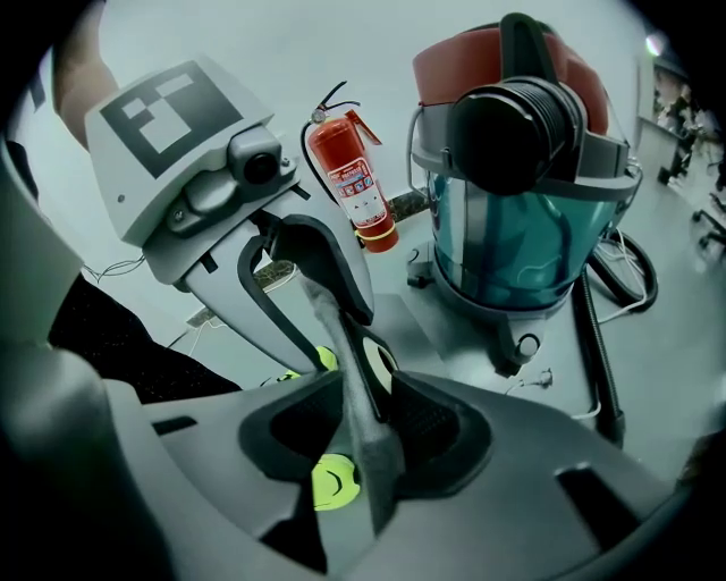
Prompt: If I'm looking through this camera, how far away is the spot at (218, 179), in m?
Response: Approximately 0.076 metres

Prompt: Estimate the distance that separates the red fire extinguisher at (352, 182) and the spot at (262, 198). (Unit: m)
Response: Approximately 0.370 metres

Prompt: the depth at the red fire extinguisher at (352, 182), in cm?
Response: Approximately 40.1 centimetres

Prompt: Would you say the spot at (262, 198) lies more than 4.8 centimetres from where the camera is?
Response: Yep

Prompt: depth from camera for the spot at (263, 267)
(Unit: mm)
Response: Approximately 702 millimetres

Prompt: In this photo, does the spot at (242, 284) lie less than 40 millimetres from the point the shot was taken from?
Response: Nope

